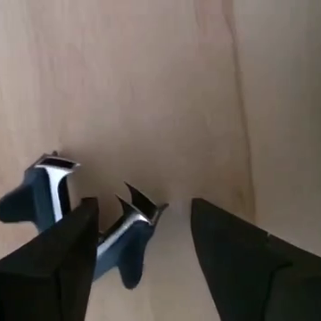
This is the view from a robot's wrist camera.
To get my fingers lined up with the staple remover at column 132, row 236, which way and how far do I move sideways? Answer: 0.6 cm left
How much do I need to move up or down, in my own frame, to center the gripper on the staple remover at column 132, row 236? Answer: 0.5 cm down
